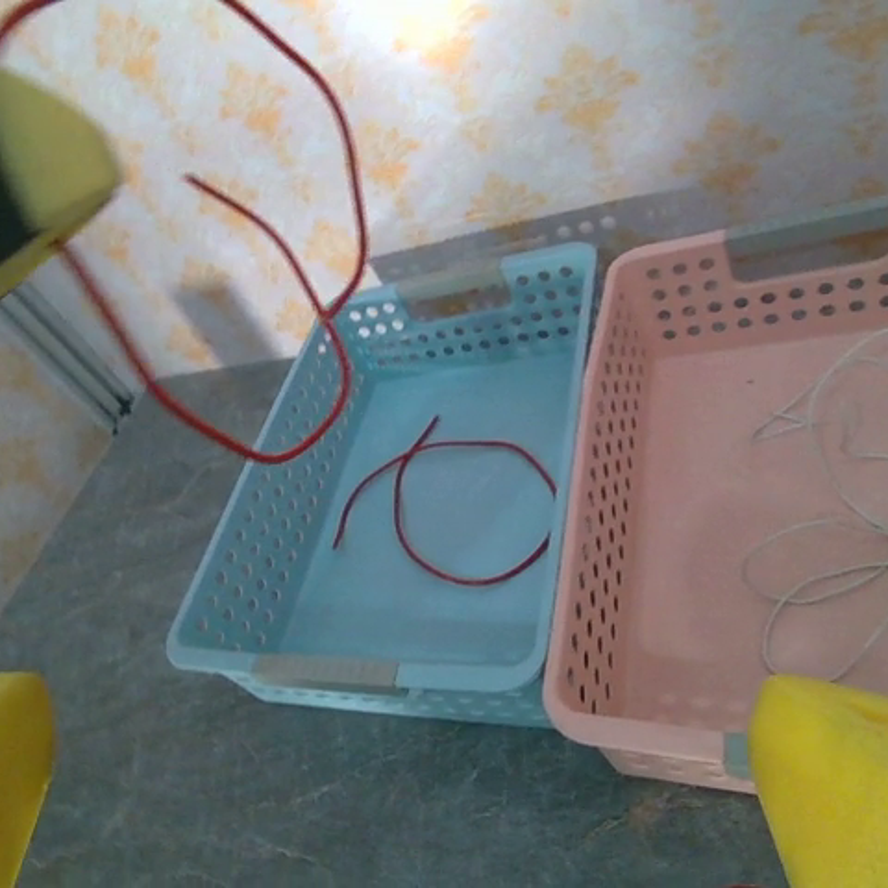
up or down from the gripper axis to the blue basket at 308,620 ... Down.
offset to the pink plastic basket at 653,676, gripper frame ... 0.121m right / 0.180m down / 0.190m forward.
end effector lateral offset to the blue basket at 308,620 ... 0.059m left.
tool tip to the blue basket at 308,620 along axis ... 0.293m.
